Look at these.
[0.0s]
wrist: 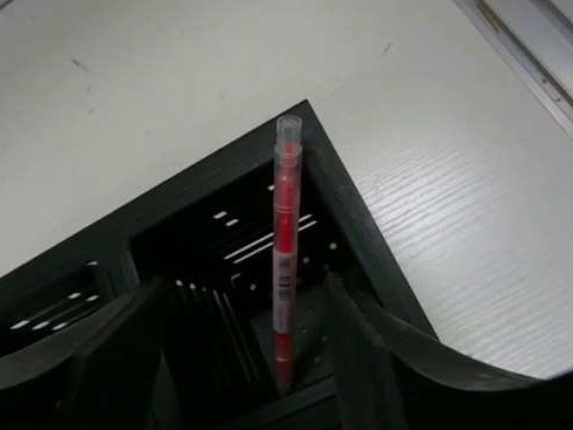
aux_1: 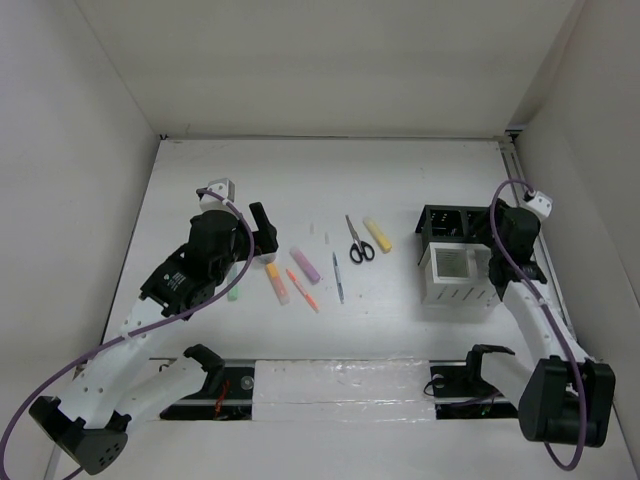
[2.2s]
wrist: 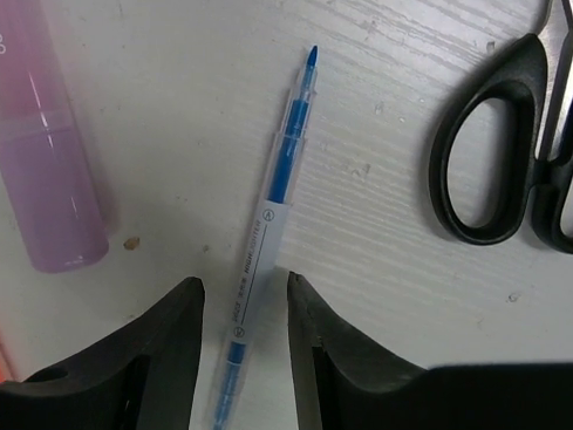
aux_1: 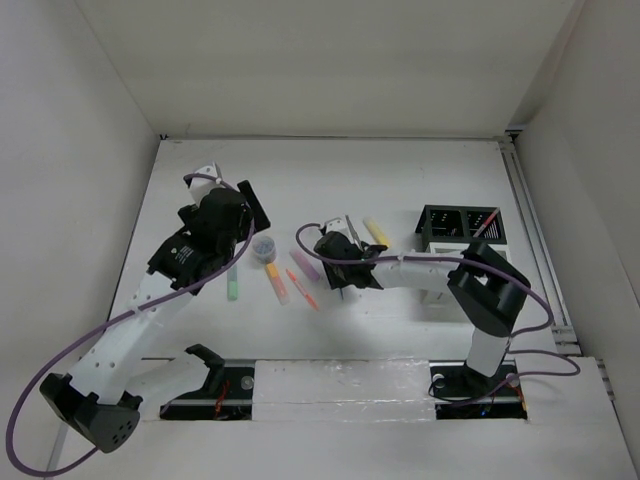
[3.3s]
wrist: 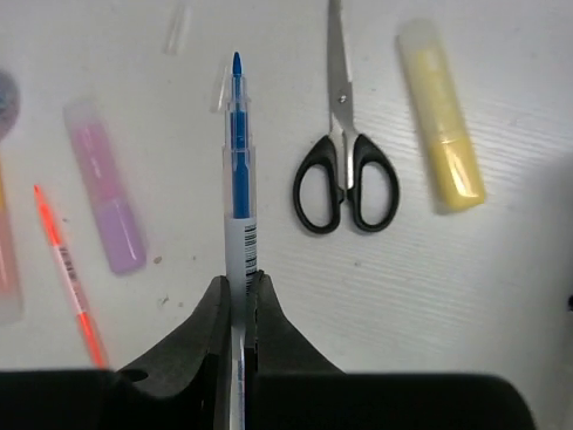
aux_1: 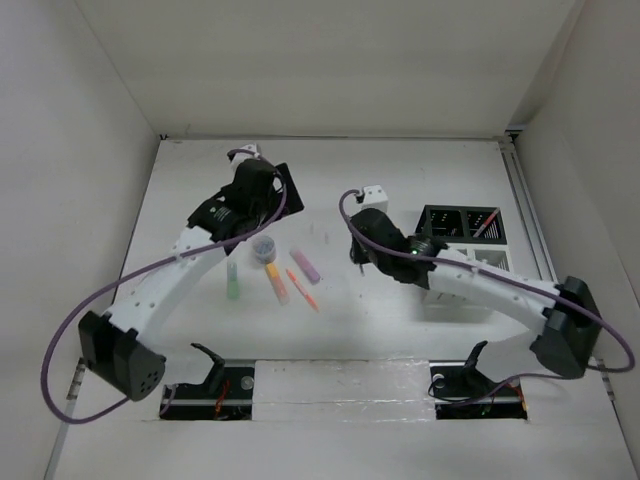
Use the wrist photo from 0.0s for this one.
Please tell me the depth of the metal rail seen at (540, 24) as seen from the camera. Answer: ~302 mm
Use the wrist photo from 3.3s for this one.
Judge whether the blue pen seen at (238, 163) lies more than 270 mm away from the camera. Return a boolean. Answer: false
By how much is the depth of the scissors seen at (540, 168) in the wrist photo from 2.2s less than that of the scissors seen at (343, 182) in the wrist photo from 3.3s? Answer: 149 mm
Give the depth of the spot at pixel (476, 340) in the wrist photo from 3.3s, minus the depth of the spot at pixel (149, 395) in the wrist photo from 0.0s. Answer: 164 mm
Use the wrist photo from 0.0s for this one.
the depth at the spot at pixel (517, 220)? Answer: ~261 mm
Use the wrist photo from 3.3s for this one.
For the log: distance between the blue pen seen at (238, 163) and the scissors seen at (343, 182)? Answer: ~170 mm
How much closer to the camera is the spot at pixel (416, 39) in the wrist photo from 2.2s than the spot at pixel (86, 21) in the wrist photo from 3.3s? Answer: 172 mm
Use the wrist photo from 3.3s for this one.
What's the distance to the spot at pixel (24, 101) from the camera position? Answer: ~309 mm
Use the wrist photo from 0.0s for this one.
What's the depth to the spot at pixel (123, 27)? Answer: ~384 mm
